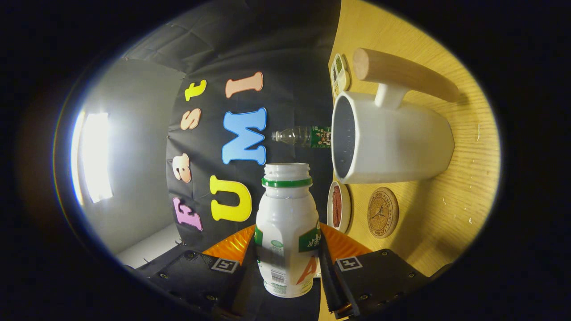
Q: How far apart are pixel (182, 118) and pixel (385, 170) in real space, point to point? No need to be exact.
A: It comes to 1.39 m.
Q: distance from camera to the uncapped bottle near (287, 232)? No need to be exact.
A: Its depth is about 0.09 m.
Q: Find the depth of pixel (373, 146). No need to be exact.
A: Estimated at 0.07 m.
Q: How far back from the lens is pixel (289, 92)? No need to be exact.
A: Roughly 0.77 m from the viewpoint.
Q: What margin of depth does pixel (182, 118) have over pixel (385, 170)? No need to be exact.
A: Something like 0.86 m.
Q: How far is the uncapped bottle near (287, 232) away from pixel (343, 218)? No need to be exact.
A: Best guess: 0.24 m.
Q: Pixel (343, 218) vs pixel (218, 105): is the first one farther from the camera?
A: No.
